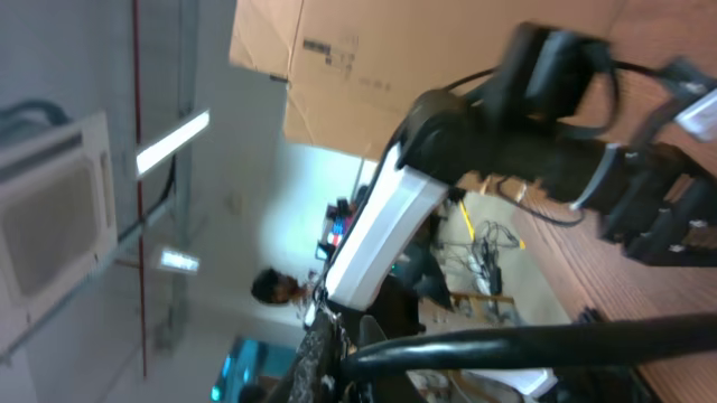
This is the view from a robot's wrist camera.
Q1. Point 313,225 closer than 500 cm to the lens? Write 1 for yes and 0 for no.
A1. 1

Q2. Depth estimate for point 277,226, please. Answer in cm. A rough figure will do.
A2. 386 cm.

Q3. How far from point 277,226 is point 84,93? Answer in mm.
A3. 1992 mm.

